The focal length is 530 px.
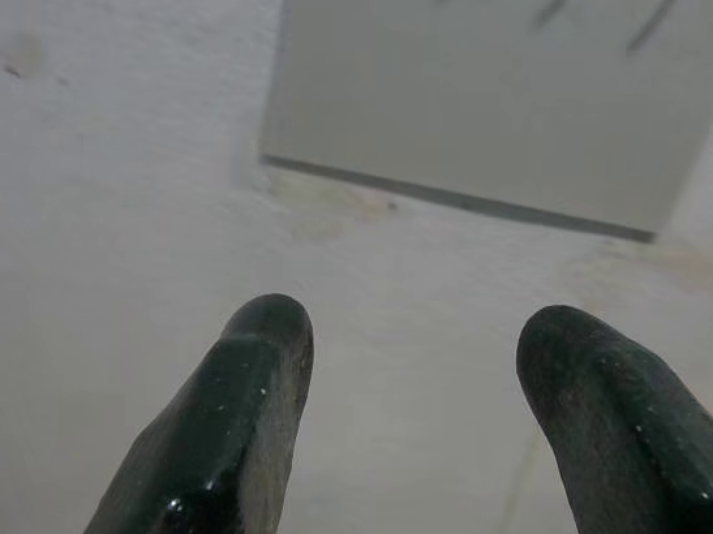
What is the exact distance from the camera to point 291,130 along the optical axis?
1.081ft

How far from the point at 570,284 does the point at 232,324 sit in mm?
351

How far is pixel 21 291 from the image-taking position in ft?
1.204

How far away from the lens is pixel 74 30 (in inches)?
11.89

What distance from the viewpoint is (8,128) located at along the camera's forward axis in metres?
0.322

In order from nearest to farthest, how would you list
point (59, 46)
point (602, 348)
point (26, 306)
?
point (602, 348) < point (59, 46) < point (26, 306)

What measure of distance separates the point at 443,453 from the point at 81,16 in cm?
40.5

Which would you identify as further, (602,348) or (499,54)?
(499,54)

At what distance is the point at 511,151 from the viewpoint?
0.341m

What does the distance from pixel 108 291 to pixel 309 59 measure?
20.7 centimetres

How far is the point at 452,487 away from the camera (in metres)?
0.471

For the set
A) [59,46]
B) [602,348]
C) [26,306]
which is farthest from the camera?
[26,306]

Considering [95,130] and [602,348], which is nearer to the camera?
[602,348]

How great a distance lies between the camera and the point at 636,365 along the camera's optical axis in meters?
0.072

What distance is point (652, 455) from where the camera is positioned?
60 mm

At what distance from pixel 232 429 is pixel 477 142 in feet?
1.006

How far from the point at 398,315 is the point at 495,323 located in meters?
0.076

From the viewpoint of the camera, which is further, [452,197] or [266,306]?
[452,197]

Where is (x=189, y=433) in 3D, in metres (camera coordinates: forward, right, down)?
(0.062, -0.019, 0.019)

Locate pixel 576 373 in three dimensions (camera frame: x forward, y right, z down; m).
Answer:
(0.080, 0.034, 0.016)

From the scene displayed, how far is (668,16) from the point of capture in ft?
1.019

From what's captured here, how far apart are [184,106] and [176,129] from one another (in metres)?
0.015

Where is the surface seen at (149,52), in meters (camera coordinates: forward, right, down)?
(0.308, -0.117, -0.122)
